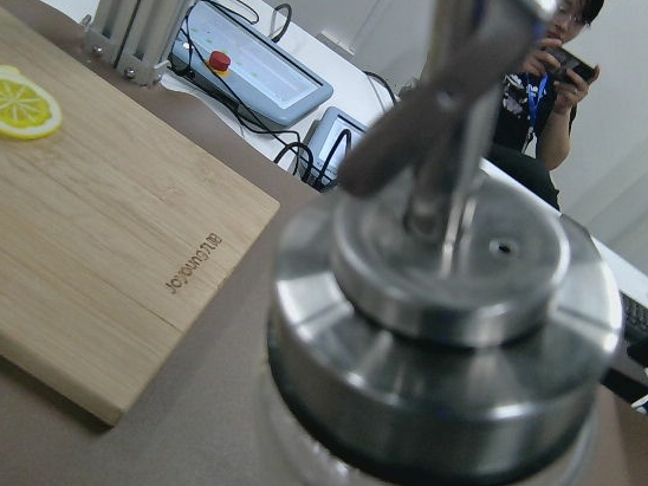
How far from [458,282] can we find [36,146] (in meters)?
0.331

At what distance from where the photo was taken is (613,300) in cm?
15.4

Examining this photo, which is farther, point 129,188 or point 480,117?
point 129,188

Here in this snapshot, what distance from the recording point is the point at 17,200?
13.17 inches

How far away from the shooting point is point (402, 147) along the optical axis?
0.141 m

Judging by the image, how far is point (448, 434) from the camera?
137 mm

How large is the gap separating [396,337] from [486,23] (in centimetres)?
8.1

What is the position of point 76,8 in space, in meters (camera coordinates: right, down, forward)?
(-0.336, -0.318, 0.742)

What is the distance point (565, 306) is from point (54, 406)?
0.826 feet

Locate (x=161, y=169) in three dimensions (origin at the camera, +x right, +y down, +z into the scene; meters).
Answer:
(-0.125, -0.056, 0.422)

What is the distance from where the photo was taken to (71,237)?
13.29 inches

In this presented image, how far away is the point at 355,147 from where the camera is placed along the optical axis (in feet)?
0.485

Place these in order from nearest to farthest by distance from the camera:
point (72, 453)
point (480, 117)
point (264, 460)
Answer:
point (480, 117) → point (72, 453) → point (264, 460)

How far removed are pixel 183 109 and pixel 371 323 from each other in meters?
0.416

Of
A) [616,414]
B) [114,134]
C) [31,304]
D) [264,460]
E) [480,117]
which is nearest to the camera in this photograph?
[480,117]

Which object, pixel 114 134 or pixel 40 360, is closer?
pixel 40 360

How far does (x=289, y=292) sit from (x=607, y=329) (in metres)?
0.088

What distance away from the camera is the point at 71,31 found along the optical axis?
1.631 ft

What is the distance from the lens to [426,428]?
5.43 inches

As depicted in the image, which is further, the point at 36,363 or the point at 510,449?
the point at 36,363

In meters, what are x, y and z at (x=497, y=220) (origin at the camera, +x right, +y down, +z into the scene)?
(0.052, -0.007, 0.164)

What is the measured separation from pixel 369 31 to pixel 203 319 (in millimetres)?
2159

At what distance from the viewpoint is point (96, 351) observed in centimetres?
29.7
